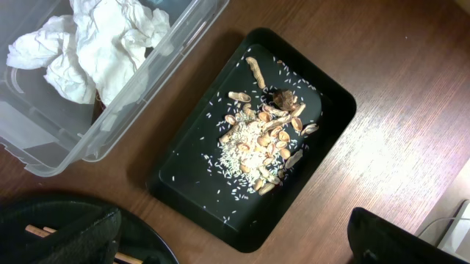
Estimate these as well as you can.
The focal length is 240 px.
Q: What's the actual width across the black tray @ (186,193)?
A: 0.196 metres.
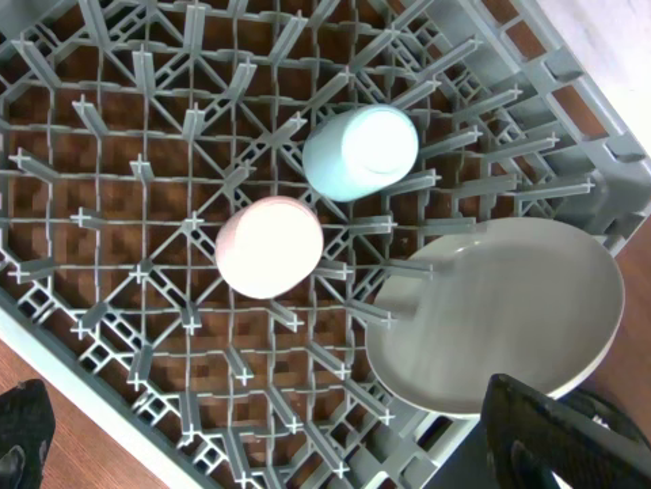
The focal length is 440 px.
Q: What's the actual width across the light-blue cup @ (361,147)?
A: 0.059 metres.
